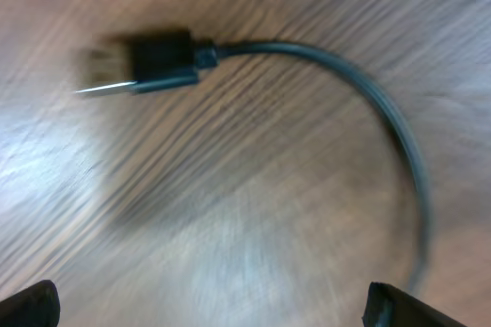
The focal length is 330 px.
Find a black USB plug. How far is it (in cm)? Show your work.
Pixel: (147, 63)
Edges: (88, 71), (215, 54)
Apparent size = sqrt((215 - 88)^2 + (71 - 54)^2) = 128 px
True size ≈ 3.6 cm
Depth = focal length * true size / apparent size = 330 * 3.6 / 128 = 9.3 cm
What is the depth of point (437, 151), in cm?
10.2
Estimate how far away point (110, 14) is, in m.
0.085
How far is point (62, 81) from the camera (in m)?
0.093
